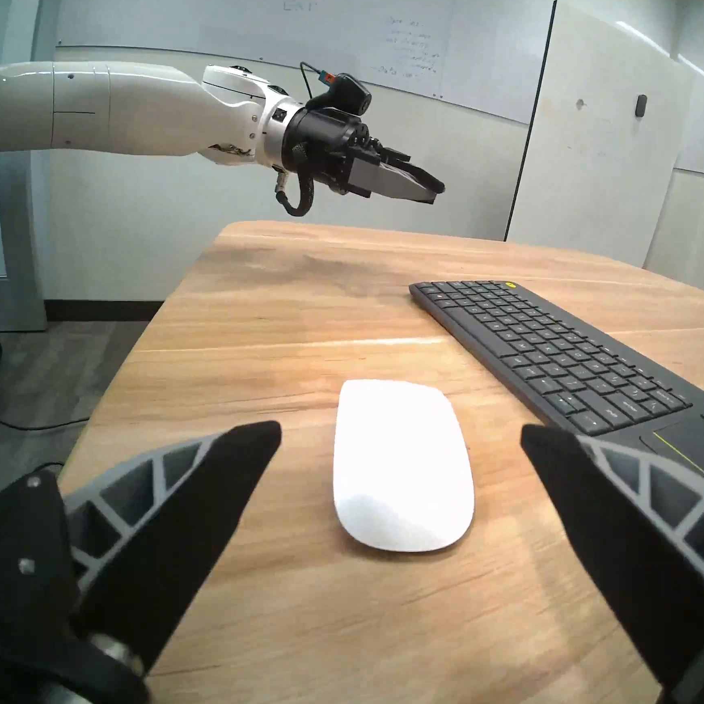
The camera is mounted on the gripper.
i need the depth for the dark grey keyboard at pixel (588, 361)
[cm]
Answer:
28.2cm
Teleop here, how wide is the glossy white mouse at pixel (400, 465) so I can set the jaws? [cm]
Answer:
6.1cm
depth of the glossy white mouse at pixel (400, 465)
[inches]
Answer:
6.6in
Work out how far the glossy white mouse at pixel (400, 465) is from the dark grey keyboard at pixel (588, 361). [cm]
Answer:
18.4cm
